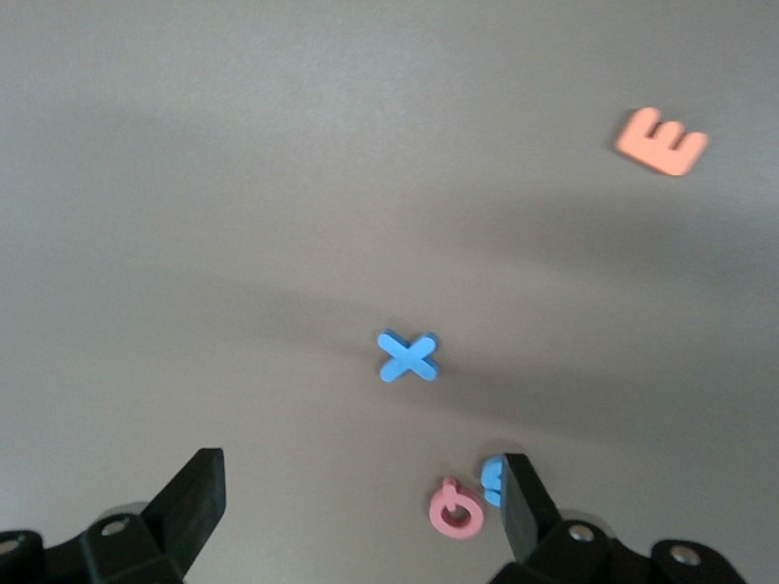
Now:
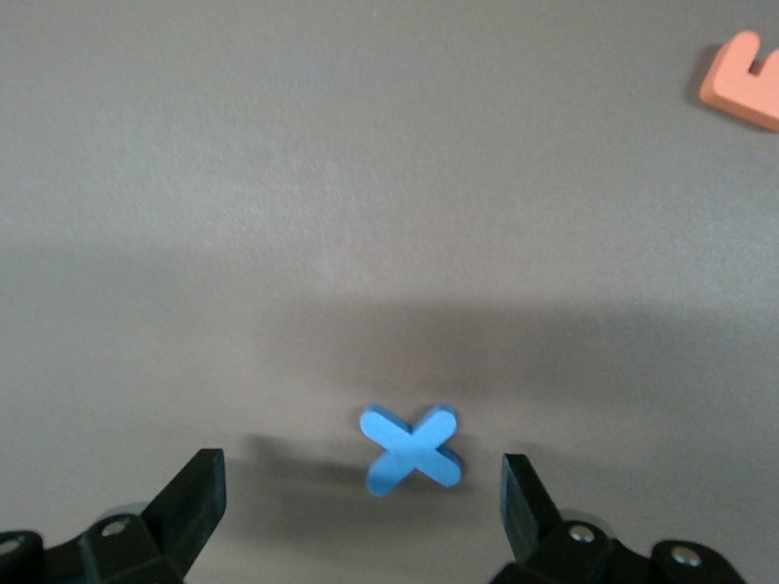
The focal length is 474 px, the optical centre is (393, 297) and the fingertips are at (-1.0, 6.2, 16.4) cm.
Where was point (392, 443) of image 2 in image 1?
[396, 353]
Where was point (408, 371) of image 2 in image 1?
[408, 310]
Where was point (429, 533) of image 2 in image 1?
[416, 405]
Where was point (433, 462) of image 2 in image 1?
[420, 366]
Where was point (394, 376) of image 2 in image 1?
[400, 313]
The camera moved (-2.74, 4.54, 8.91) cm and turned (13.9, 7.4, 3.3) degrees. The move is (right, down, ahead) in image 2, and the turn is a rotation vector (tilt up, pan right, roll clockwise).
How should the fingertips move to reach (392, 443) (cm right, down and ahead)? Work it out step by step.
In image 1: (396, 353)
Lens distortion: small
Without the rotation = (396, 353) rotated by (-13.9, -7.4, -3.3) degrees = (339, 478)
Shift in x = 339 - 392 = -53 px
Pixels from centre = 339 - 393 = -54 px
Depth = (focal length × move right - pixels from centre × move ahead) / shift = (474 × (-2.74) - (-54) × 8.91) / (-53) = (-1298.76 - (-481.14)) / (-53) = -817.62 / (-53) = 15.4 cm
Right of the camera = (x - centre x) × depth / focal length = (392 - 393) × 15.4 / 474 = 0.0 cm
Down from the camera = (y - centre y) × depth / focal length = (443 - 297) × 15.4 / 474 = 4.7 cm
From the fingertips = (right, down, depth) - fingertips = (0.0, 4.7, 15.4) - (-1.0, 6.2, 16.4) = (1.0, -1.5, -1.0) cm
Would the fingertips close on that exact spot? maybe
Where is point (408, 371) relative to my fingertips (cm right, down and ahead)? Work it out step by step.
In image 1: (408, 310)
Lens distortion: small
Without the rotation = (408, 310) rotated by (-13.9, -7.4, -3.3) degrees = (350, 429)
Shift in x = 350 - 408 = -58 px
Pixels from centre = 350 - 393 = -43 px
Depth = (focal length × move right - pixels from centre × move ahead) / shift = (474 × (-2.74) - (-43) × 8.91) / (-58) = (-1298.76 - (-383.13)) / (-58) = -915.63 / (-58) = 15.8 cm
Right of the camera = (x - centre x) × depth / focal length = (408 - 393) × 15.8 / 474 = 0.5 cm
Down from the camera = (y - centre y) × depth / focal length = (371 - 297) × 15.8 / 474 = 2.5 cm
From the fingertips = (right, down, depth) - fingertips = (0.5, 2.5, 15.8) - (-1.0, 6.2, 16.4) = (1.5, -3.7, -0.6) cm
Would the fingertips close on that exact spot? no
